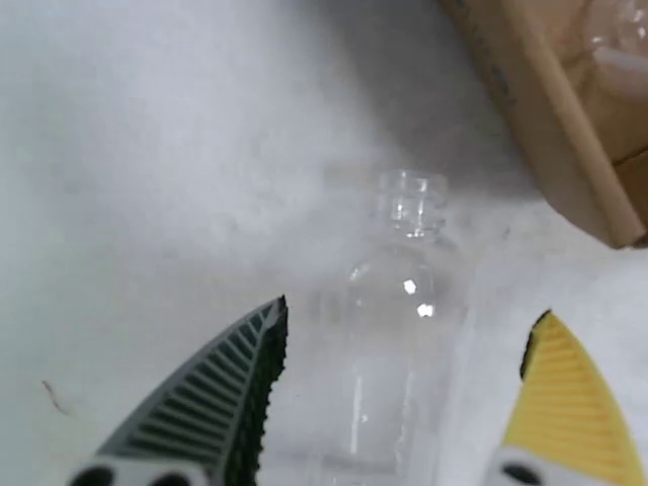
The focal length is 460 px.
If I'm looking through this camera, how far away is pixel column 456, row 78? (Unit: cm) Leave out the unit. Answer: 15.1
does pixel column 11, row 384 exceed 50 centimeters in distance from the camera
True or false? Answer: False.
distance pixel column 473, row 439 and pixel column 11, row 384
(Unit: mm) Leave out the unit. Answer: 206
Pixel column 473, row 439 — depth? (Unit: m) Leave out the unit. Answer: 0.175
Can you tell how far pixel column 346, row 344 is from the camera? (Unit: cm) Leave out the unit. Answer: 17.8
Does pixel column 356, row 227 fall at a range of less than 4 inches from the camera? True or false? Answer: False.
